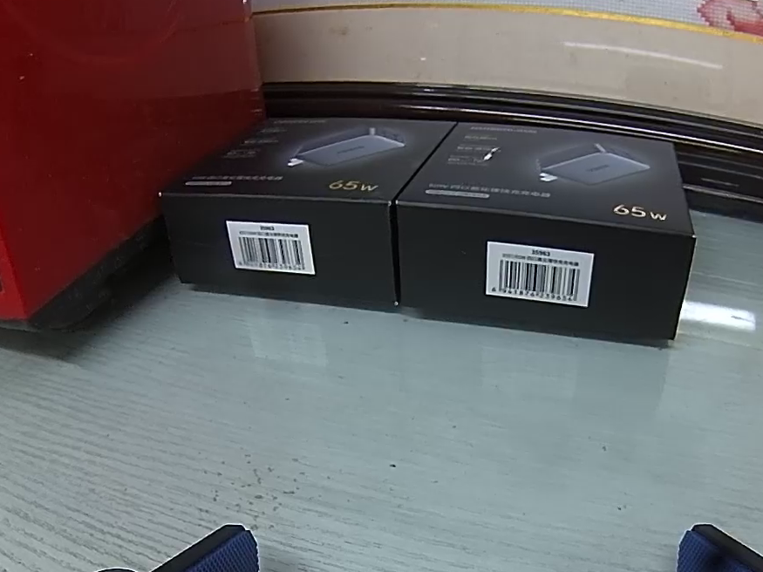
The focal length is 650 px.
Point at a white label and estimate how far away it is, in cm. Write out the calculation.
Pixel: (515, 269)
Edges: (487, 267), (590, 280)
Span in pixels = √((590 − 487)² + (280 − 267)²) = 104 px
Physical span ≈ 3.6 cm
Depth = focal length × physical span / span in pixels = 650 × 3.6 / 104 = 22.5 cm
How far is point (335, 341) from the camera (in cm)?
23.5
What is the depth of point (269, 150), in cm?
26.6
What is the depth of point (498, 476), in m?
0.185
